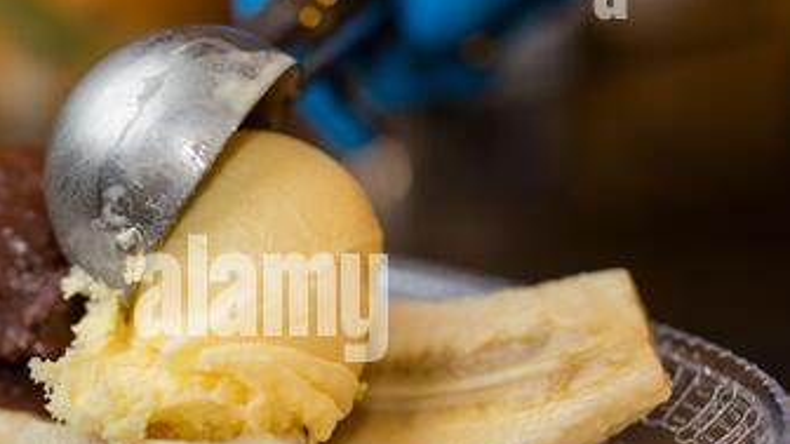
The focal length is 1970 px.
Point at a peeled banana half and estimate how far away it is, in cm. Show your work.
Position in the image: (509, 379)
Endpoints: (332, 440), (650, 339)
Size in the image = sqrt((650 - 332)**2 + (440 - 339)**2) = 334 px
Physical size ~ 6.0 cm
Depth = focal length * physical size / size in the image = 1970 * 6.0 / 334 = 35.4 cm
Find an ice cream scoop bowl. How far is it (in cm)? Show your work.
Position in the image: (154, 137)
Endpoints: (62, 245), (245, 34)
Size in the image = sqrt((245 - 62)**2 + (245 - 34)**2) = 279 px
Physical size ~ 4.9 cm
Depth = focal length * physical size / size in the image = 1970 * 4.9 / 279 = 34.6 cm
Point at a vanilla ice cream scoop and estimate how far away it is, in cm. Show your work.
Position in the image: (233, 311)
Endpoints: (90, 433), (363, 193)
Size in the image = sqrt((363 - 90)**2 + (433 - 193)**2) = 363 px
Physical size ~ 6.3 cm
Depth = focal length * physical size / size in the image = 1970 * 6.3 / 363 = 34.2 cm
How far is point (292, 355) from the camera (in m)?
0.337
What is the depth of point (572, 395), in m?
0.345
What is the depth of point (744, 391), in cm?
34.6
